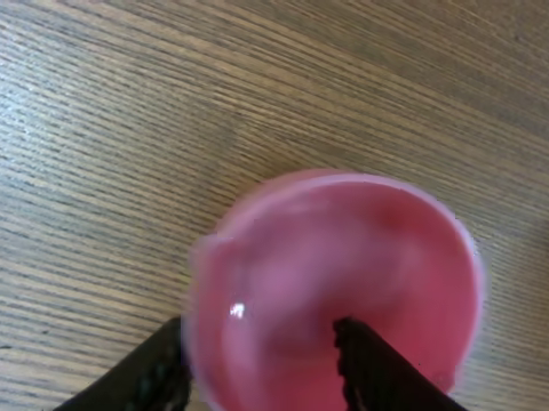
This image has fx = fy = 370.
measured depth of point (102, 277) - 10.8 cm
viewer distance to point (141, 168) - 11.0 cm
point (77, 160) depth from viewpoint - 10.5 cm
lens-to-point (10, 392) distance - 10.3 cm
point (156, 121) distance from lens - 11.1 cm
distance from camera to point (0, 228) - 10.1 cm
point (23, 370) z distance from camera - 10.3 cm
